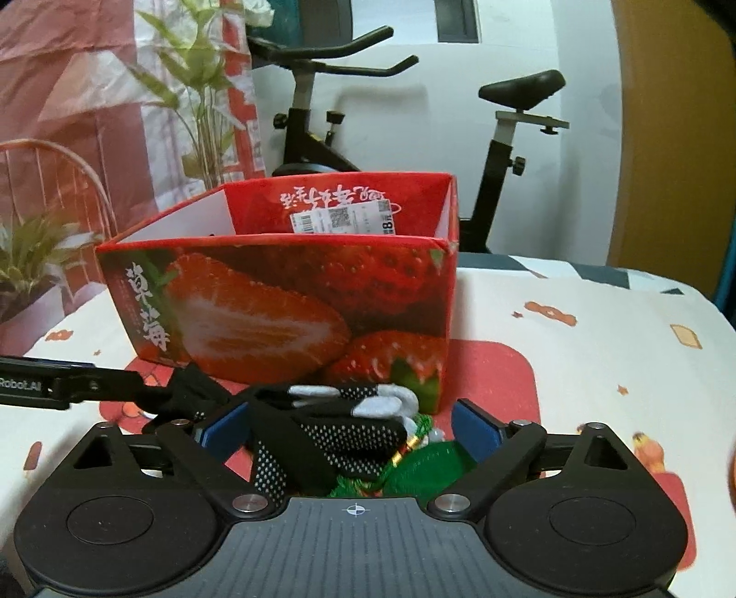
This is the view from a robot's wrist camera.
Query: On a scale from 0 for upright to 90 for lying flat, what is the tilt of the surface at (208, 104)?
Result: 1 deg.
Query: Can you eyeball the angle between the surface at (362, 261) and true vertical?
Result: 0 deg.
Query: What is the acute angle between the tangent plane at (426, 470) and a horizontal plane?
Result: 10 deg.
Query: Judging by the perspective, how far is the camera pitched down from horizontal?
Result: 29 deg.
